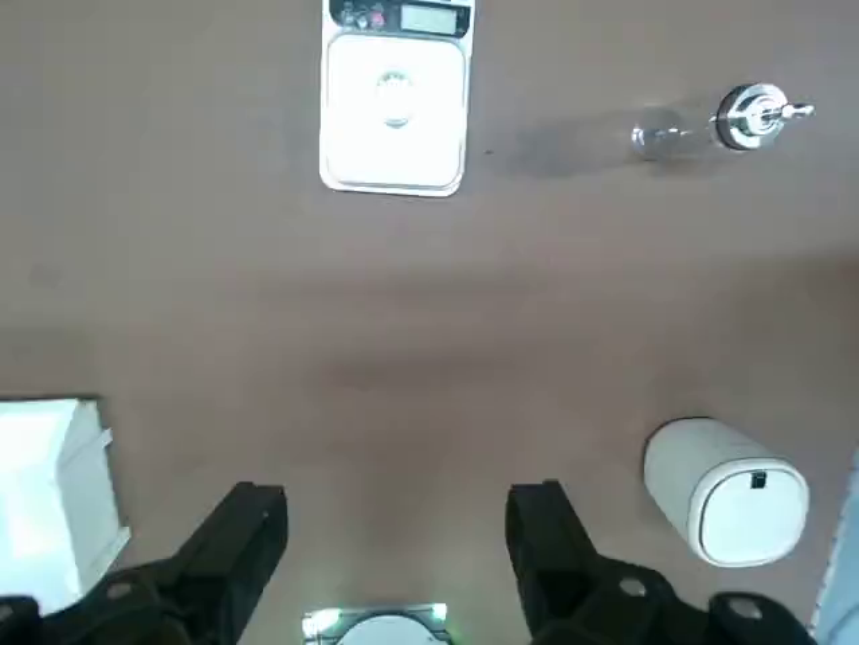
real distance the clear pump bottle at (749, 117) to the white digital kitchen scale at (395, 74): 32 centimeters.
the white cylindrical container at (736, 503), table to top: 14 centimeters.
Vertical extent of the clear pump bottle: 18 centimeters.
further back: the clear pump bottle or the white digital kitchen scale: The white digital kitchen scale.
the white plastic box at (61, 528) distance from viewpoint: 53 centimeters.
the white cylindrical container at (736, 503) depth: 56 centimeters.
